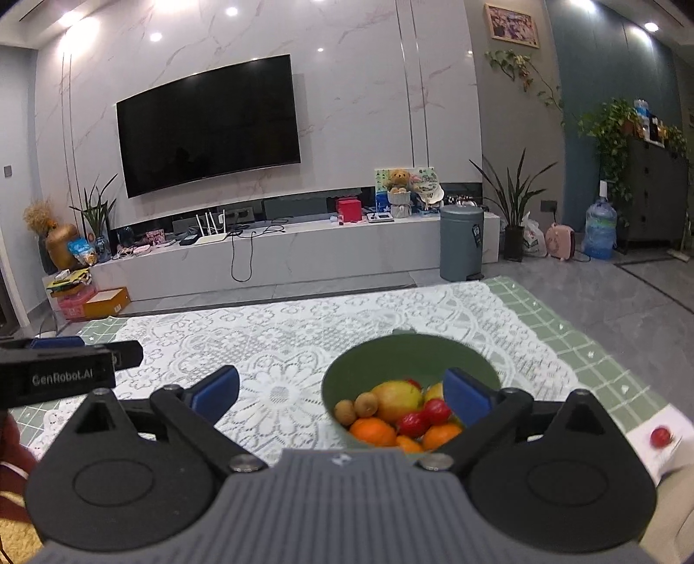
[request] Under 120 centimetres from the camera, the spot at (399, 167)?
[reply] No.
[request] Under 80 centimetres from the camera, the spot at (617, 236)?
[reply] No.
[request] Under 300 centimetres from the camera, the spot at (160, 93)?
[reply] Yes.
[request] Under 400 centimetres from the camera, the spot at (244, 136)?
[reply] Yes.
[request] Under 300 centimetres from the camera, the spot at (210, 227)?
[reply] Yes.
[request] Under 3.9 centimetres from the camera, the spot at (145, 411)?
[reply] No.
